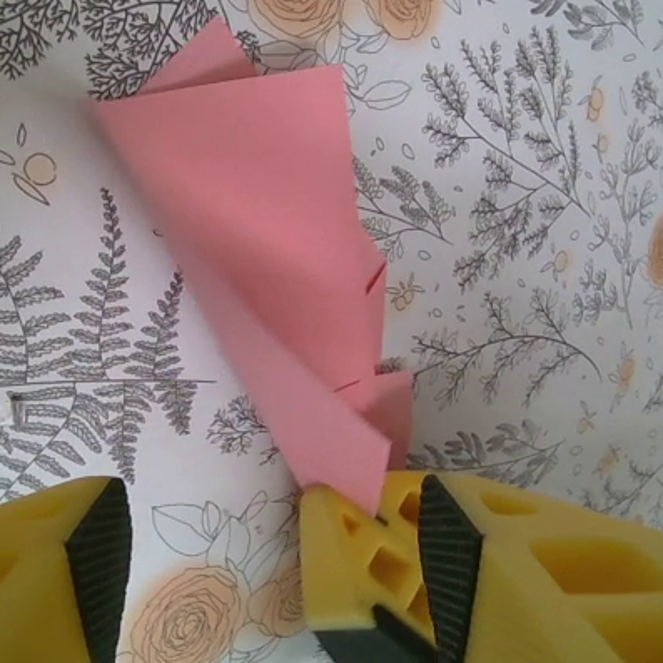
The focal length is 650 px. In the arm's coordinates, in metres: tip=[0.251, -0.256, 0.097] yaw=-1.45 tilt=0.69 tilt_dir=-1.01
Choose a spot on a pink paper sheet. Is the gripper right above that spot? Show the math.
Pink paper sheet: at (236, 156)
Spot straight below the gripper: (71, 359)
Gap right in the image ≈ 0.044 m
Gap up in the image ≈ 0.048 m
Image right, in the arm's axes = (cos(yaw), sin(yaw)) = (cos(-1.45), sin(-1.45)) = (0.121, -0.993)
Image up, in the arm's axes = (-sin(yaw), cos(yaw)) = (0.993, 0.121)
Move = gap right * image right + gap up * image up = 0.044 * (0.121, -0.993) + 0.048 * (0.993, 0.121) = (0.053, -0.038) m
Goal = tip + move = (0.251, -0.256) + (0.053, -0.038) = (0.304, -0.294) m
Length of the move = sqrt(0.053^2 + (-0.038)^2) = 0.065 m
Lined up (within 0.02 m)? 0.065 >= 0.02, so no
